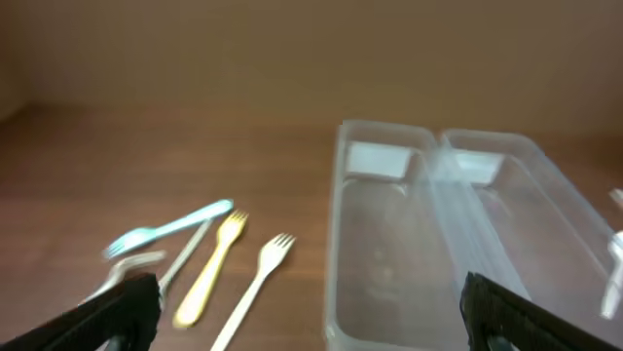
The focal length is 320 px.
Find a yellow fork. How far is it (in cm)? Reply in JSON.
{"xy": [191, 307], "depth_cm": 32.7}
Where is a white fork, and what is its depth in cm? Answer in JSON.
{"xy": [275, 249], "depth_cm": 38.7}
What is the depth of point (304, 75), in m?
0.601
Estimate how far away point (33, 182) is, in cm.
45.7
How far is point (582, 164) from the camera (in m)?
0.582
